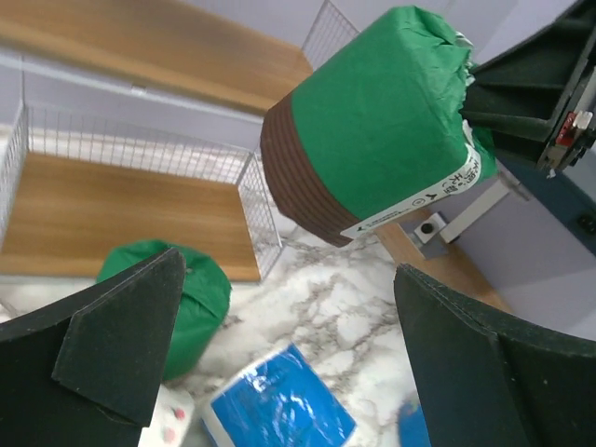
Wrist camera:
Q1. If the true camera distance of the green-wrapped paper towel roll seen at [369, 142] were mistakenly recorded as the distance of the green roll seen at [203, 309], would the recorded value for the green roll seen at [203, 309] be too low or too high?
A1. Too low.

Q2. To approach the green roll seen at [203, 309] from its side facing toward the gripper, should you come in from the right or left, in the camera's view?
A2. Right.

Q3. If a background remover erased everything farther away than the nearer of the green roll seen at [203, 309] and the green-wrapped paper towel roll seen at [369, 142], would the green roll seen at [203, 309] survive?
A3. No.

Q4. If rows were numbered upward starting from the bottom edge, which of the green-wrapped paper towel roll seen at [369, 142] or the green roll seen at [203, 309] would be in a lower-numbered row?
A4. The green roll.

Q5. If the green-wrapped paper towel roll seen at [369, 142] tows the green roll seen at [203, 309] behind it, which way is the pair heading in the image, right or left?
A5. Right.

